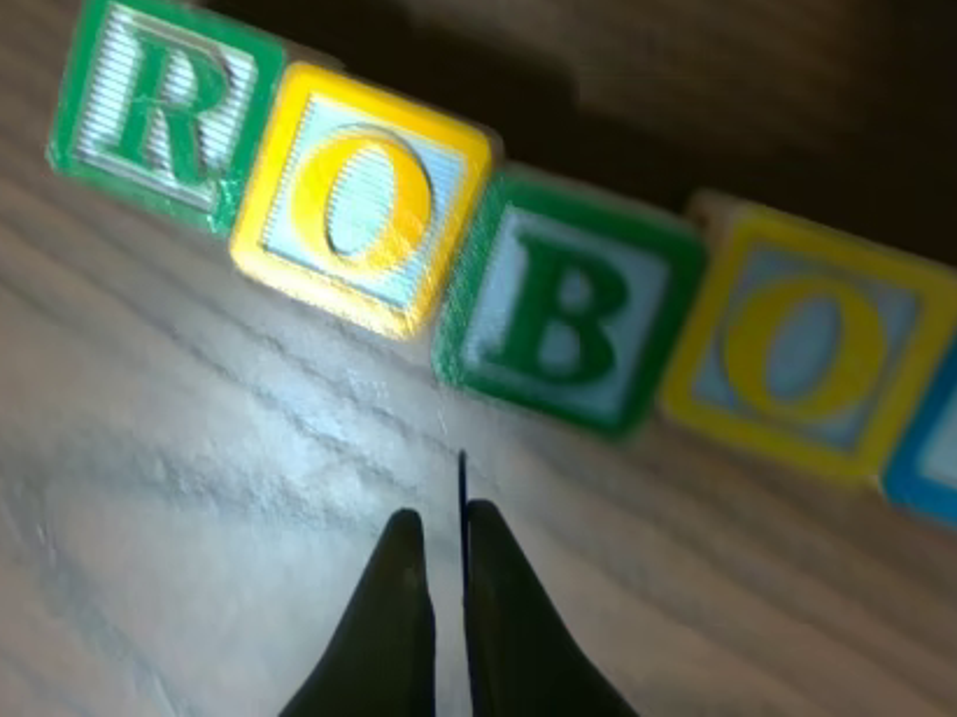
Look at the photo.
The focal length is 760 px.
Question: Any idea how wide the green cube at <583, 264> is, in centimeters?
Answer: I'd estimate 3.0 cm.

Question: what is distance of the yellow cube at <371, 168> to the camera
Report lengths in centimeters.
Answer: Roughly 10.1 cm.

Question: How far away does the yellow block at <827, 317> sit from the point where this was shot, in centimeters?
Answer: 9.4 cm.

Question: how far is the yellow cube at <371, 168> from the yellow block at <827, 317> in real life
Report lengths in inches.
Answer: Estimated: 2.4 in.

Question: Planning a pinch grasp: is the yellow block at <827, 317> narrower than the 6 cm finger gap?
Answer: yes

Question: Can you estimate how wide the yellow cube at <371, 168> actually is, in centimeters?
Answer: Around 2.9 cm across.

